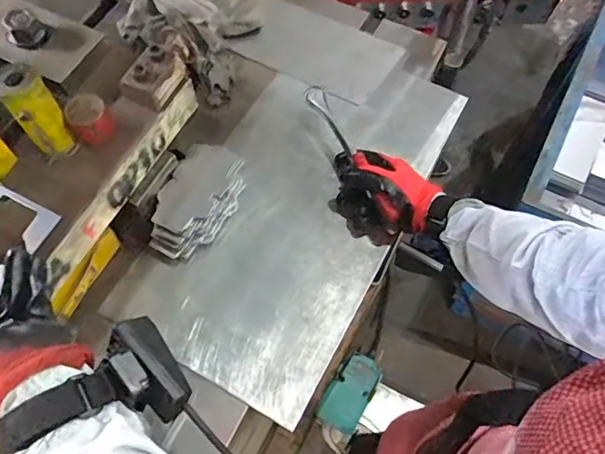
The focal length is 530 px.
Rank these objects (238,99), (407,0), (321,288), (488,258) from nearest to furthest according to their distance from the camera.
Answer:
(488,258) < (321,288) < (238,99) < (407,0)

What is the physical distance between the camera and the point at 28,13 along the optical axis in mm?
576

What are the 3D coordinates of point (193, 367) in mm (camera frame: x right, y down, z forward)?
(-120, 155, 590)

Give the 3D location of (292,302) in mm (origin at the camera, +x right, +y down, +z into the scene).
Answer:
(-12, 87, 622)

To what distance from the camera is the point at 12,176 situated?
1.768ft

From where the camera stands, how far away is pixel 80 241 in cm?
53.9

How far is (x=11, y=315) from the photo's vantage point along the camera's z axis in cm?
39.7

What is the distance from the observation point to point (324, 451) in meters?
1.295

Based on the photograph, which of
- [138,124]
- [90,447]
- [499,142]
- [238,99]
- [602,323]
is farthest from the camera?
[499,142]

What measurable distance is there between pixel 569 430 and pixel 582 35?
1.515m

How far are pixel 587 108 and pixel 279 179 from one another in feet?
3.993

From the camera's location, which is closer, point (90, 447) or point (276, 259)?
point (90, 447)

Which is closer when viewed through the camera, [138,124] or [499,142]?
[138,124]

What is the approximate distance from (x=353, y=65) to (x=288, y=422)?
1.803 feet

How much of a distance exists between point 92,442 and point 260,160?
44.4 centimetres

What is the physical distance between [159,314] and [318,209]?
0.231m

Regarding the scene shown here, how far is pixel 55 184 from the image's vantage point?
554 millimetres

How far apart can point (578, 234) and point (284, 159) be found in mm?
378

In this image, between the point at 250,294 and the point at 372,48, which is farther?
the point at 372,48

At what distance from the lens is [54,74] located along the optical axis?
58.5 centimetres

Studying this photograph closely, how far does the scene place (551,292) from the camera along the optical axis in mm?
443

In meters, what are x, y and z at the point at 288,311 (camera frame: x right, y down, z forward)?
(-0.016, 0.097, 0.615)

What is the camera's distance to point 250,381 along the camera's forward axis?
1.910ft
